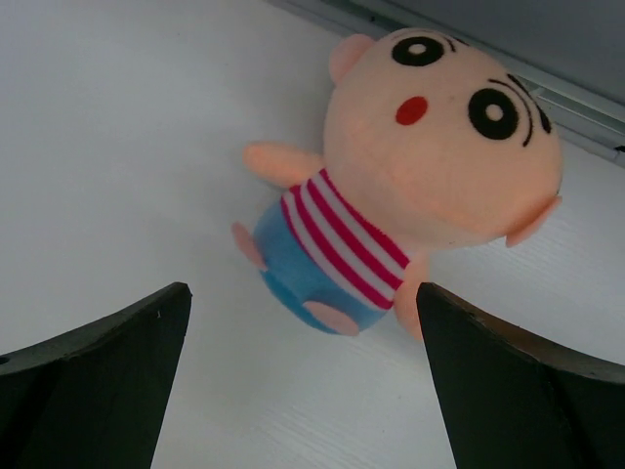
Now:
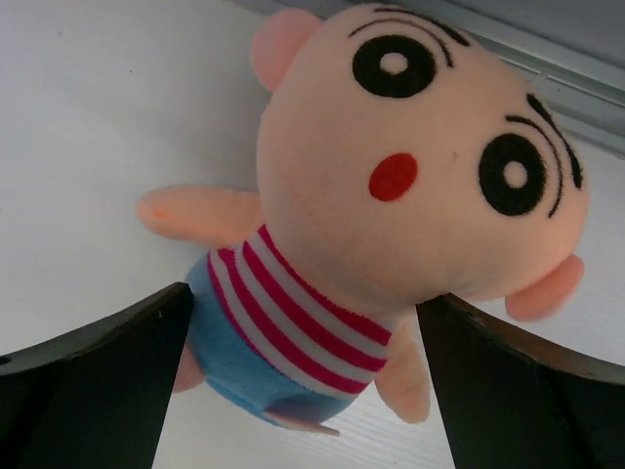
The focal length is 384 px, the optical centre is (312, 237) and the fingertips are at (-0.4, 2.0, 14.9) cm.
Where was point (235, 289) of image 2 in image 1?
[297, 209]
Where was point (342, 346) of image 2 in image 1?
[367, 255]
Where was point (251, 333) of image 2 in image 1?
[304, 238]
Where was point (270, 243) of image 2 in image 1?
[326, 178]
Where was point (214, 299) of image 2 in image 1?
[281, 216]
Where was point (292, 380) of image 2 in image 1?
[328, 277]
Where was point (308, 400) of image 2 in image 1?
[338, 295]
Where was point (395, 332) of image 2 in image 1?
[413, 261]
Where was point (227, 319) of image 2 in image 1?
[288, 228]
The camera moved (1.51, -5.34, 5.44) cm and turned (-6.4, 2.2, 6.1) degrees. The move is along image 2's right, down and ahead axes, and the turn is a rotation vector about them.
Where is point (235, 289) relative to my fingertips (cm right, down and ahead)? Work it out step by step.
Match in image 1: (297, 209)
Lens distortion: small
With the camera's turn undone = (297, 209) rotated by (6.4, -2.2, -6.1) degrees = (277, 168)
Disparity in y = 168 - 289 = -121 px
Pixels from centre = 168 - 237 = -69 px
Depth = (focal length × move down - pixels from centre × move ahead) / disparity = (384 × (-5.34) - (-69) × 5.44) / (-121) = (-2050.56 - (-375.36)) / (-121) = -1675.2 / (-121) = 13.8 cm
Right of the camera = (x - centre x) × depth / focal length = (235 - 312) × 13.8 / 384 = -2.8 cm
Down from the camera = (y - centre y) × depth / focal length = (289 - 237) × 13.8 / 384 = 1.9 cm
From the fingertips = (right, down, depth) - fingertips = (-2.8, 1.9, 13.8) - (-0.4, 2.0, 14.9) = (-2.4, -0.1, -1.1) cm
Between the fingers? maybe
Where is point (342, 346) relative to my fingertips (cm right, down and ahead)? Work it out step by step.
Match in image 1: (367, 255)
Lens distortion: small
With the camera's turn undone = (367, 255) rotated by (6.4, -2.2, -6.1) degrees = (351, 207)
Disparity in y = 207 - 346 = -139 px
Pixels from centre = 207 - 237 = -30 px
Depth = (focal length × move down - pixels from centre × move ahead) / disparity = (384 × (-5.34) - (-30) × 5.44) / (-139) = (-2050.56 - (-163.2)) / (-139) = -1887.36 / (-139) = 13.6 cm
Right of the camera = (x - centre x) × depth / focal length = (342 - 312) × 13.6 / 384 = 1.1 cm
Down from the camera = (y - centre y) × depth / focal length = (346 - 237) × 13.6 / 384 = 3.9 cm
From the fingertips = (right, down, depth) - fingertips = (1.1, 3.9, 13.6) - (-0.4, 2.0, 14.9) = (1.5, 1.9, -1.3) cm
Between the fingers? yes
